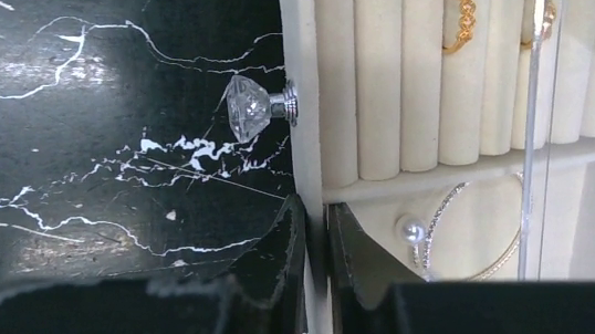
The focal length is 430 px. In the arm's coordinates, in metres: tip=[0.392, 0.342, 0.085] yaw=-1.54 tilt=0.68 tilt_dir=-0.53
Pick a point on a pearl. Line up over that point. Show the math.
Pearl: pixel (410, 228)
Spot straight below the gripper: (260, 145)
Gap right in the image ≈ 0.060 m
Gap up in the image ≈ -0.038 m
Image right, in the arm's axes = (cos(yaw), sin(yaw)) = (cos(-1.54), sin(-1.54)) = (0.031, -1.000)
Image up, in the arm's axes = (-sin(yaw), cos(yaw)) = (1.000, 0.031)
Move = gap right × image right + gap up × image up = 0.060 × (0.031, -1.000) + (-0.038) × (1.000, 0.031) = (-0.036, -0.061) m
Target = tip + move = (0.392, 0.342) + (-0.036, -0.061) = (0.356, 0.281) m
Distance to move = √((-0.036)² + (-0.061)²) = 0.071 m
Lined up already (within 0.02 m)? 0.071 ≥ 0.02, so no
